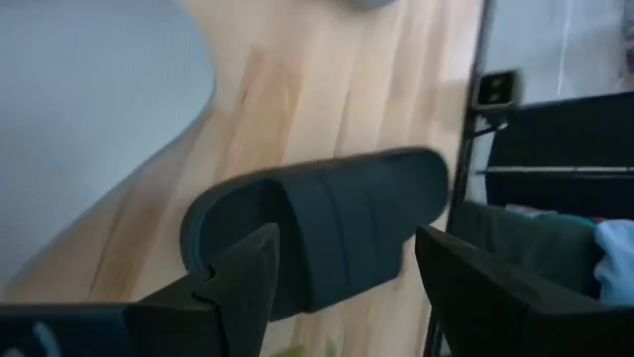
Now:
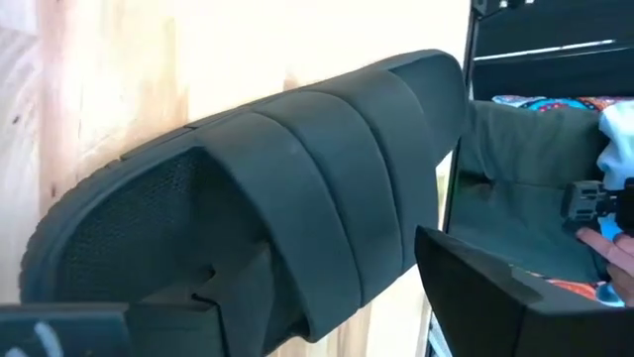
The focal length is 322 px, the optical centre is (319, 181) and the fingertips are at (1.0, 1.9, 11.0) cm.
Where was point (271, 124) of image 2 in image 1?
[310, 174]
